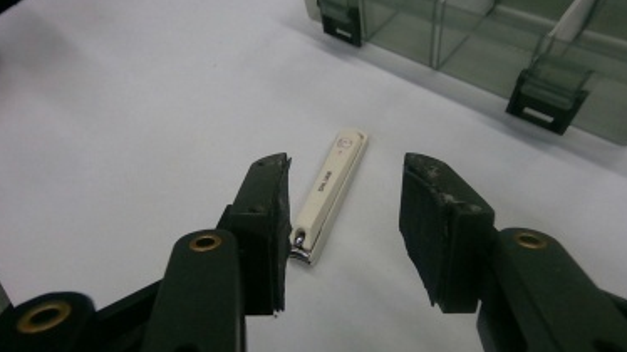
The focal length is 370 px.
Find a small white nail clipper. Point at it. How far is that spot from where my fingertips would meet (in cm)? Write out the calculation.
Where the fingertips would meet: pixel (348, 212), depth ≈ 11.2 cm
Small white nail clipper: pixel (321, 208), depth ≈ 16.1 cm
Forward = object depth - fingertip depth = 16.1 - 11.2 = 4.9 cm
Right of the fingertips ≈ -0.8 cm
Down from the fingertips ≈ 0.1 cm
Total distance = sqrt(forward^2 + right^2 + down^2) = sqrt(4.9^2 + (-0.8)^2 + 0.1^2) = 5.0 cm
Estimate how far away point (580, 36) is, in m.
0.190
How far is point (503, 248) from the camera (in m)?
0.071
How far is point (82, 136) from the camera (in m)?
0.229
